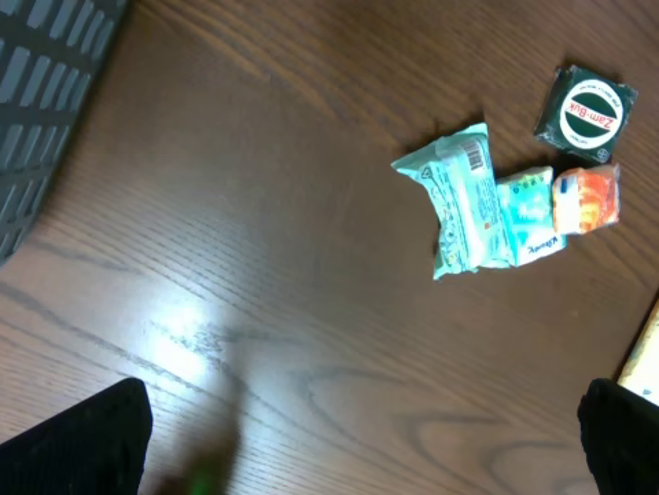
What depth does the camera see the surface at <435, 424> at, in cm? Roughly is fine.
42 cm
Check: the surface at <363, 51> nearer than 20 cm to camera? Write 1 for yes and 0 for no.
0
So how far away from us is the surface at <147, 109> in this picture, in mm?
344 mm
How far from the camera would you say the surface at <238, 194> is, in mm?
364 mm
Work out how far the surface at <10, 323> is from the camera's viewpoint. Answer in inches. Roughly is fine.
14 in
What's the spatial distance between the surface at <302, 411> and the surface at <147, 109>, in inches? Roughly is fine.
11 in
